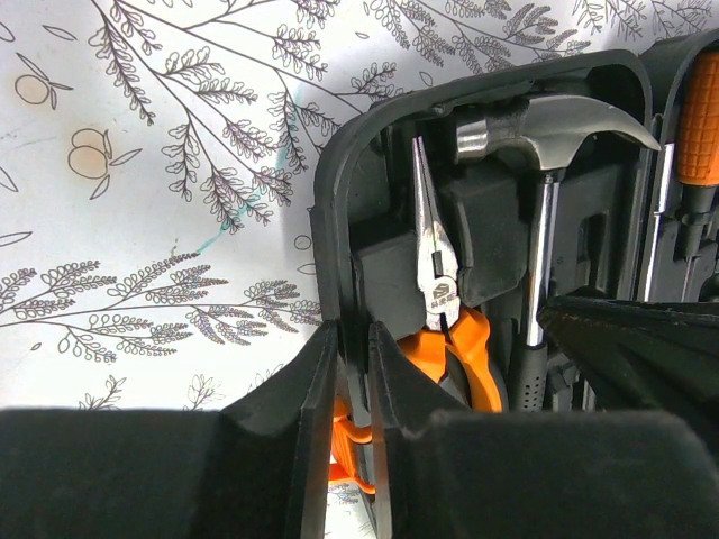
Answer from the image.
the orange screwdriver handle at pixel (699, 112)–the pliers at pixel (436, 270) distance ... 0.160 meters
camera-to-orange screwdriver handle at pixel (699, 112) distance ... 0.206 meters
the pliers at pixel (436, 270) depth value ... 0.161 meters
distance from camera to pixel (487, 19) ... 0.162 meters
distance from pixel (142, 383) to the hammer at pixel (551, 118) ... 0.165 meters
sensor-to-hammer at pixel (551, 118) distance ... 0.147 meters
